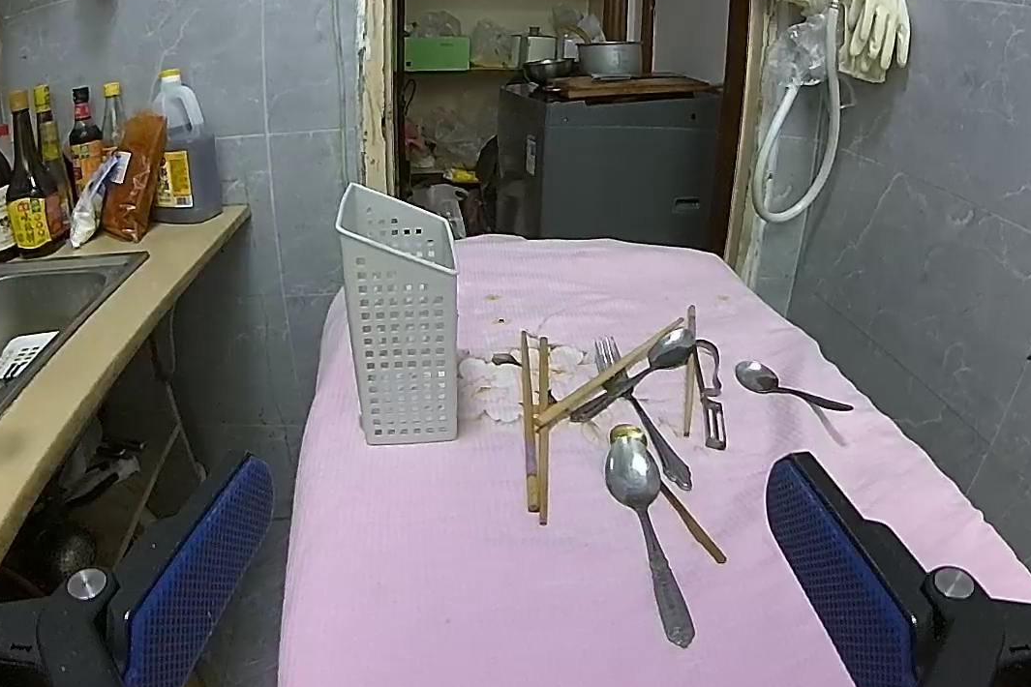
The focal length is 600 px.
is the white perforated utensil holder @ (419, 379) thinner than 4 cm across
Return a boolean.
False
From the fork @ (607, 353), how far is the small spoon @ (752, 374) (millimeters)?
The distance is about 138 mm.
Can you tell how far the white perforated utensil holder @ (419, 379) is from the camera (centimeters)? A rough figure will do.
The camera is 41 cm from the white perforated utensil holder @ (419, 379).
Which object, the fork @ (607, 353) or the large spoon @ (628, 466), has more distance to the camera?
That's the fork.
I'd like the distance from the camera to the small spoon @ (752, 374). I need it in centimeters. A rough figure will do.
That's 51 cm.
